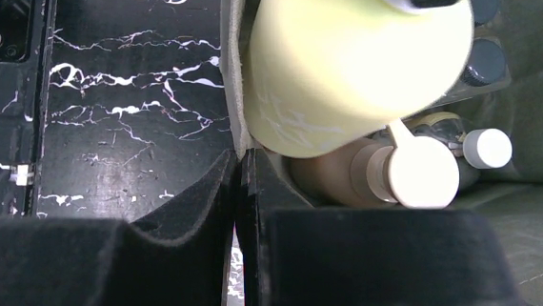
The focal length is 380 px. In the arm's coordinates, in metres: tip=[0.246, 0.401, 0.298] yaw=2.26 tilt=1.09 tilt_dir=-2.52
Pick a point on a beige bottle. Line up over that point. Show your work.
Beige bottle: pixel (340, 64)
Spot straight below the gripper: (241, 155)
Gap right in the picture ≈ 0.027 m
Gap up in the picture ≈ 0.025 m
Picture right, in the arm's axes = (cos(yaw), sin(yaw)) = (cos(2.26), sin(2.26)) = (-0.636, 0.772)
Picture up, in the arm's axes = (-sin(yaw), cos(yaw)) = (-0.772, -0.636)
Move = gap right × picture right + gap up × picture up = 0.027 × (-0.636, 0.772) + 0.025 × (-0.772, -0.636) = (-0.036, 0.005) m
Goal = tip + move = (0.246, 0.401) + (-0.036, 0.005) = (0.210, 0.406) m
Length of the move = √((-0.036)² + 0.005²) = 0.036 m
Lined up already (within 0.02 m)? 0.036 ≥ 0.02, so no
